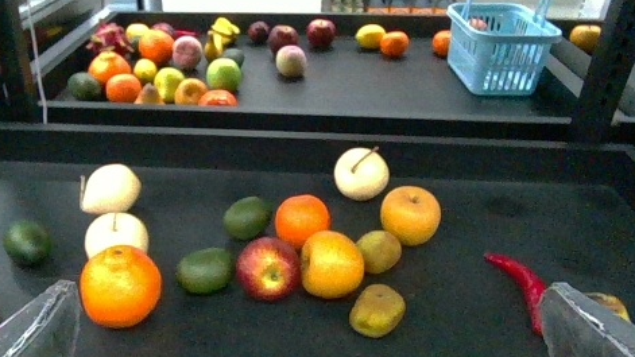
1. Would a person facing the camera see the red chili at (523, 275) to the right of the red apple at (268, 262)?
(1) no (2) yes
(1) no
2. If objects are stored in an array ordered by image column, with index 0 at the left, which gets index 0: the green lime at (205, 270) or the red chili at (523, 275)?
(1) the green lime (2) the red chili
(1) the green lime
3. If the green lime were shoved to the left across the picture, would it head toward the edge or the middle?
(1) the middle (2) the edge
(2) the edge
